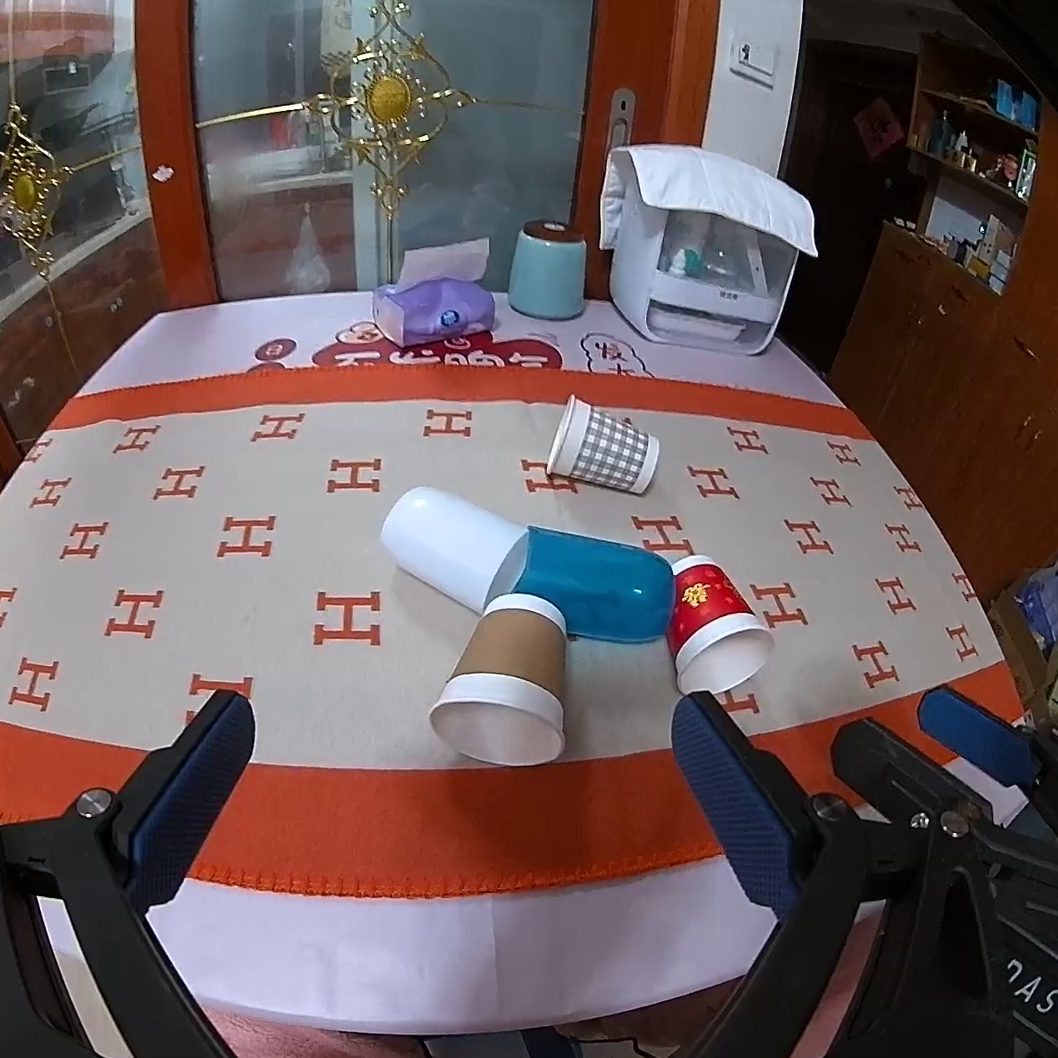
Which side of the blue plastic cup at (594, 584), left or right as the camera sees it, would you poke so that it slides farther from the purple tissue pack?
left
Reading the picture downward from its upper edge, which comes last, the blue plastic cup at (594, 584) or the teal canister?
the blue plastic cup
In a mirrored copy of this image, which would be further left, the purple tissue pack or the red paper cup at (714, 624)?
the red paper cup
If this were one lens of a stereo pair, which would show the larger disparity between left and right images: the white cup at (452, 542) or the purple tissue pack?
the white cup
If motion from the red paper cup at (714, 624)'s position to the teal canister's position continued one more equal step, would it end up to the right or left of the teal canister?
left
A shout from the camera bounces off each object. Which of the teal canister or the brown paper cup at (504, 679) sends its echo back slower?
the teal canister
